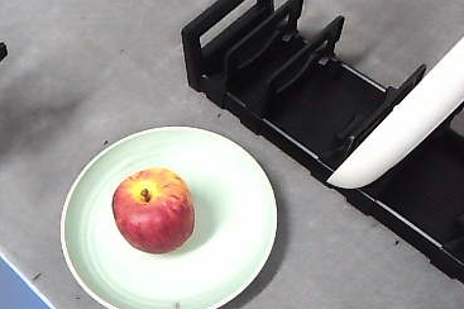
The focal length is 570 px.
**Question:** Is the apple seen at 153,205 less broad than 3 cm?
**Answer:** no

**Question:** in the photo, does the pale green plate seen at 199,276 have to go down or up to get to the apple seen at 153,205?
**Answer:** up

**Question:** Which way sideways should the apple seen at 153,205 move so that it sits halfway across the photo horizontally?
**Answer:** right

